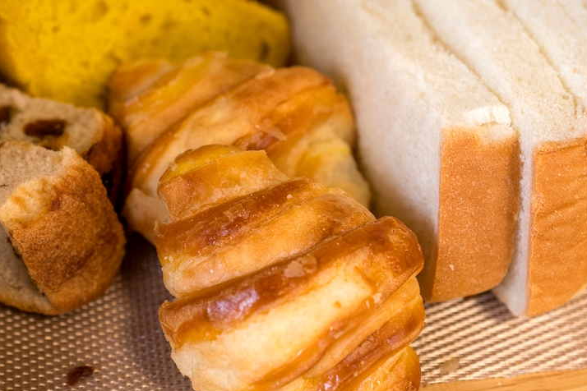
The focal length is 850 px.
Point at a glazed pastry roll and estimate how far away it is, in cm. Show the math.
Position in the image: (240, 123)
Endpoints: (127, 131), (353, 126)
Apparent size = √((353 - 127)² + (131 - 126)²) = 226 px
True size ≈ 6.2 cm
Distance = focal length × true size / apparent size = 850 × 6.2 / 226 = 23.3 cm
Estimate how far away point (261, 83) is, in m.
0.232
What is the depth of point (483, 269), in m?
0.215
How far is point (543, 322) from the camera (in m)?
0.226
